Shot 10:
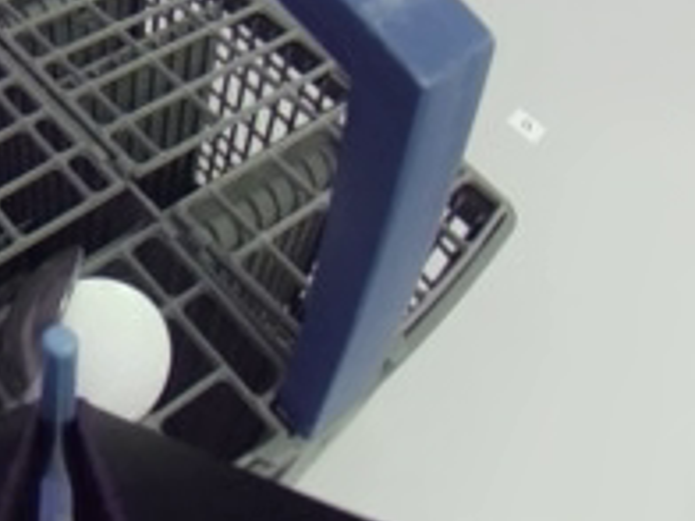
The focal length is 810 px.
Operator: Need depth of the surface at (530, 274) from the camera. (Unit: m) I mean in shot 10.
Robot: 0.350 m
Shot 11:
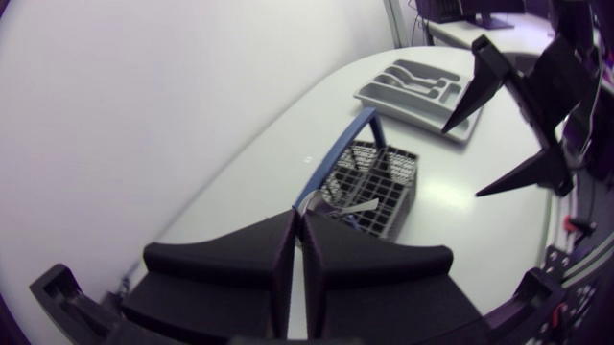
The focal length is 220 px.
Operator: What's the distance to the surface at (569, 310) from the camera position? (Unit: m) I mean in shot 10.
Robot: 0.346 m
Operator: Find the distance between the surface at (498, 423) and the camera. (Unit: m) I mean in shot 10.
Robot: 0.308 m
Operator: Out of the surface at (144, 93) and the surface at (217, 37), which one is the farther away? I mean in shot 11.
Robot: the surface at (217, 37)
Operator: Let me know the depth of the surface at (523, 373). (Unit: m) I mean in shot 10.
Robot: 0.323 m
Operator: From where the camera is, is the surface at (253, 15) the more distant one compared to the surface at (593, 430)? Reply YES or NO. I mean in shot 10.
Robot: NO
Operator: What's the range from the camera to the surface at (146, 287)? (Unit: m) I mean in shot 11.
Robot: 0.032 m
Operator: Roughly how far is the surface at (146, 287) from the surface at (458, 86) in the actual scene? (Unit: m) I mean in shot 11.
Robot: 0.727 m
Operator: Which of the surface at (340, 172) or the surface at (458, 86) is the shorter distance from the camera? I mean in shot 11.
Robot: the surface at (340, 172)
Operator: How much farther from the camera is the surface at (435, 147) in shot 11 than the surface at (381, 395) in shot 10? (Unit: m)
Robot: 0.145 m
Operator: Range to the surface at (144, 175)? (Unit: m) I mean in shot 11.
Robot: 0.553 m
